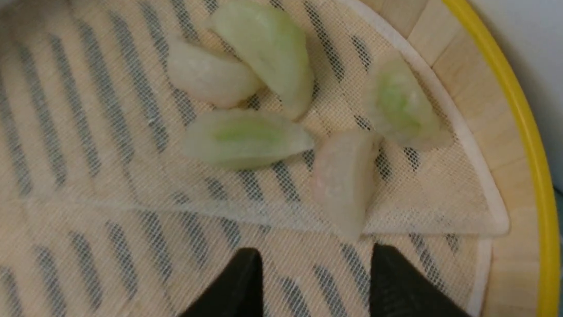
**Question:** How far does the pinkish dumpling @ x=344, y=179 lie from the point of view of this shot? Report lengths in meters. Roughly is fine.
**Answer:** Approximately 0.20 m.

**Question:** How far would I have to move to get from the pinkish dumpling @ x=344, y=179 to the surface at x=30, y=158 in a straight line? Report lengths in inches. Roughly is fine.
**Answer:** They're about 5 in apart.

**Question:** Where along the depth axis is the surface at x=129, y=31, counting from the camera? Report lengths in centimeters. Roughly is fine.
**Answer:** Roughly 21 cm from the viewpoint.

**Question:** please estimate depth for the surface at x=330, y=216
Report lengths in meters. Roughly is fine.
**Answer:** The camera is 0.20 m from the surface at x=330, y=216.

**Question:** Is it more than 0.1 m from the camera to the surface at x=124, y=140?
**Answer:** Yes

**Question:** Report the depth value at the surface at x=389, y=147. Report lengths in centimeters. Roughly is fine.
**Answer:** Maybe 21 cm.

